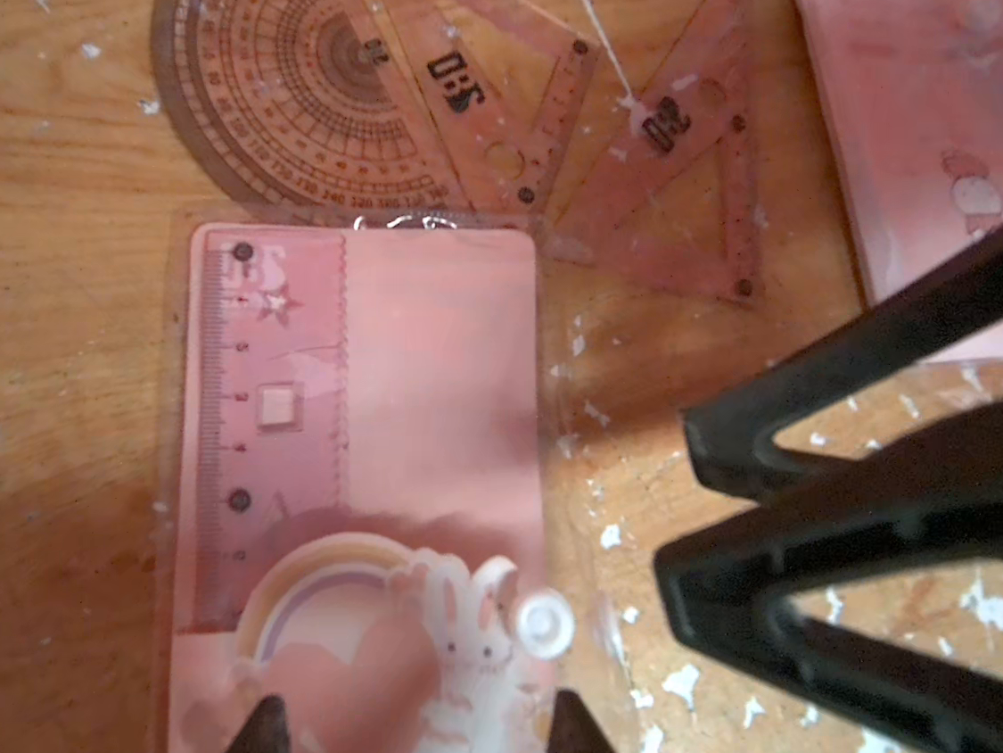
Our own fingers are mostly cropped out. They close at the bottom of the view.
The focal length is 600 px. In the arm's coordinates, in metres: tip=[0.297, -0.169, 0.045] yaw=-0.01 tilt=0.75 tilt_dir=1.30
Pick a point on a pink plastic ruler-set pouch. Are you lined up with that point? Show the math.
Pink plastic ruler-set pouch: pixel (360, 558)
Where the gripper would land if lowered straight down: (378, 683)
Error right in the picture ~ -0.005 m
Error up in the picture ~ 0.023 m
Picture right, in the arm's axes = (cos(yaw), sin(yaw)) = (cos(-0.01), sin(-0.01)) = (1.000, -0.010)
Picture up, in the arm's axes = (-sin(yaw), cos(yaw)) = (0.010, 1.000)
Move = error right * picture right + error up * picture up = -0.005 * (1.000, -0.010) + 0.023 * (0.010, 1.000) = (-0.005, 0.023) m
New position = tip + move = (0.297, -0.169) + (-0.005, 0.023) = (0.292, -0.146) m
Length of the move = sqrt((-0.005)**2 + 0.023**2) = 0.024 m
Lined up (within 0.02 m)? 0.024 >= 0.02, so no
